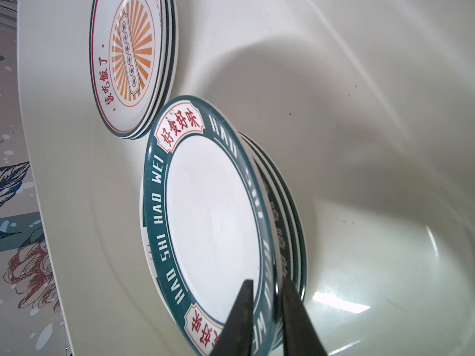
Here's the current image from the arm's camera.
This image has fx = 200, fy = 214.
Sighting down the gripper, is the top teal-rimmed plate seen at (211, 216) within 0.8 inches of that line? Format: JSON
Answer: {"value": false}
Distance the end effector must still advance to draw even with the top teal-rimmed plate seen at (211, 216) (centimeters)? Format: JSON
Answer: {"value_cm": 7.2}
